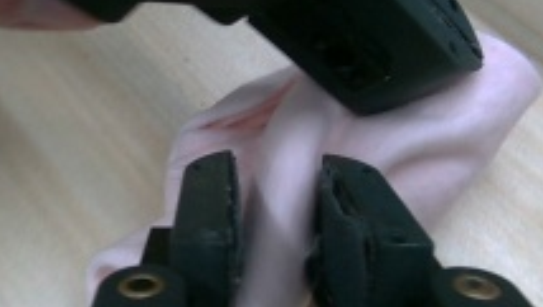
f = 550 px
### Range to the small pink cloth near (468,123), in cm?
~9.3 cm.

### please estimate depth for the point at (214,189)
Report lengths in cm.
~8.2 cm.

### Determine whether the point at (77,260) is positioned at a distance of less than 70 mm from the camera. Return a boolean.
False

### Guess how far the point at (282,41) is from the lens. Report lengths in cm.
~9.6 cm.

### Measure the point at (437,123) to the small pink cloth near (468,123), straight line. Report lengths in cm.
~0.5 cm.

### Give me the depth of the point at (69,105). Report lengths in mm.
~148 mm.

